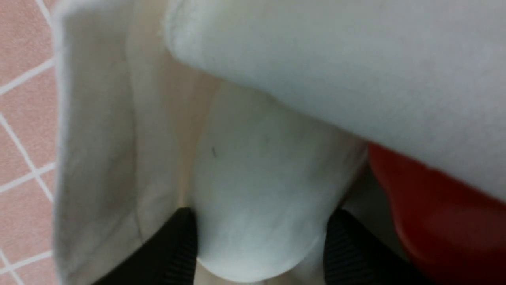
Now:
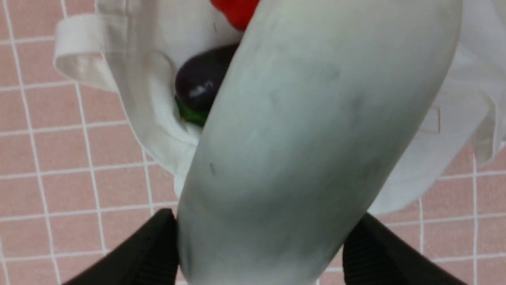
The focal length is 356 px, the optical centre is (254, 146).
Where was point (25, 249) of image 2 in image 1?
out of view
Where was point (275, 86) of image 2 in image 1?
moved
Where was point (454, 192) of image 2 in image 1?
out of view
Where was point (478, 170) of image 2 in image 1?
out of view
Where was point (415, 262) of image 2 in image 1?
on the gripper
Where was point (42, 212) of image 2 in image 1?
out of view
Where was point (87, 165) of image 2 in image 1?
out of view
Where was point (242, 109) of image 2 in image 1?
moved
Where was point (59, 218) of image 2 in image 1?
out of view
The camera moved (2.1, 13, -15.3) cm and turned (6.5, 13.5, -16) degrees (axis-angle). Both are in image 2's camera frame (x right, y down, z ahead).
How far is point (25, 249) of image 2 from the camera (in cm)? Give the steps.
In image 1: out of view, so can't triangulate
Depth ~ 32.2 cm
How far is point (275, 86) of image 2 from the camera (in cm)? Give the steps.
In image 1: it moved, so can't triangulate
Depth ~ 8.1 cm
